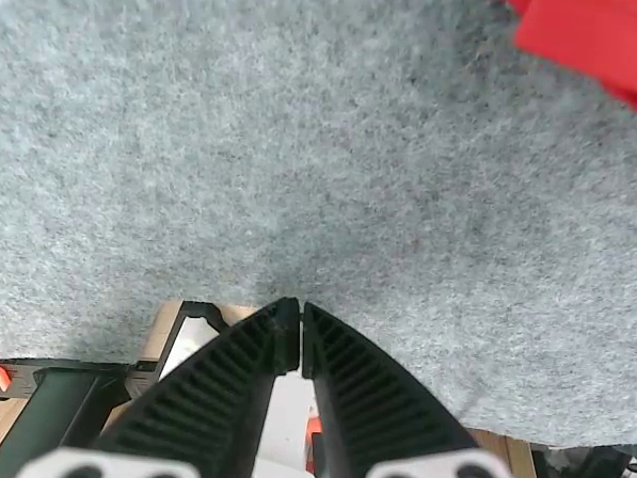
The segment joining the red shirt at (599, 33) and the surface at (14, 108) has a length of 184 mm.
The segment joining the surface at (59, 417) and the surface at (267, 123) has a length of 201 mm.
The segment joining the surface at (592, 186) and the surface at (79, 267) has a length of 216 mm.
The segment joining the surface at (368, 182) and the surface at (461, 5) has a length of 64 mm.
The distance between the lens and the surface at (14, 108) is 176 mm.
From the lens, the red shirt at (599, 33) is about 84 mm away.
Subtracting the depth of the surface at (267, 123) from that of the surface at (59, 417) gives 93 mm.
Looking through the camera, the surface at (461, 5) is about 133 mm away.
